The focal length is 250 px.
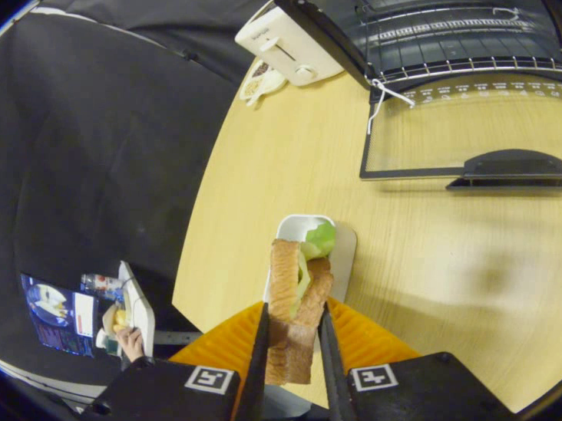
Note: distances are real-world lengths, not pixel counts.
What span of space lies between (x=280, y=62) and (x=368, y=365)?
41.4 cm

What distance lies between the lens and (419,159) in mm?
220

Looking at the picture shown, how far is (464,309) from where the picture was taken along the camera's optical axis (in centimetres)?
14.5

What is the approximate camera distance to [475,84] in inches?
7.41

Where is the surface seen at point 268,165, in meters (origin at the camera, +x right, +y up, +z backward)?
(-0.021, 0.083, -0.398)

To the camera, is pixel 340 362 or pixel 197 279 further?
pixel 197 279

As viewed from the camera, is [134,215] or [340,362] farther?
[134,215]

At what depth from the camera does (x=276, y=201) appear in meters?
0.350

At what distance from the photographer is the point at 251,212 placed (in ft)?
1.249

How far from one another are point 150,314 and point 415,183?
655 millimetres

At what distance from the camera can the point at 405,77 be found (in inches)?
8.67

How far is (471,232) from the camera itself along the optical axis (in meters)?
0.165

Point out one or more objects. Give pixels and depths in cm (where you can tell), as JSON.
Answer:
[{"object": "black toaster oven", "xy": [442, 21]}, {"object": "pale wooden desk", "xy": [489, 272], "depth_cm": 14.2}, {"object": "small white rectangular tray", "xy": [298, 225], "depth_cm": 30.0}]

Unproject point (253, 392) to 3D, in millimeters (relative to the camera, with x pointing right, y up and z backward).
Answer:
(-11, -71, -64)

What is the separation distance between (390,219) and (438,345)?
0.142 metres

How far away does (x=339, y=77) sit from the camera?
0.362 metres

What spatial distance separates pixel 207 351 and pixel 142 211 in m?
0.854

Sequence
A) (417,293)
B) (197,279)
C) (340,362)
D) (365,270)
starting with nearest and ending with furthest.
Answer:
(340,362) → (417,293) → (365,270) → (197,279)
